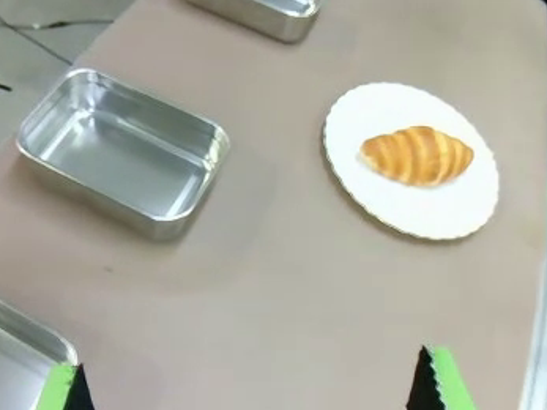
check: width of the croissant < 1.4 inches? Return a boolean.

false

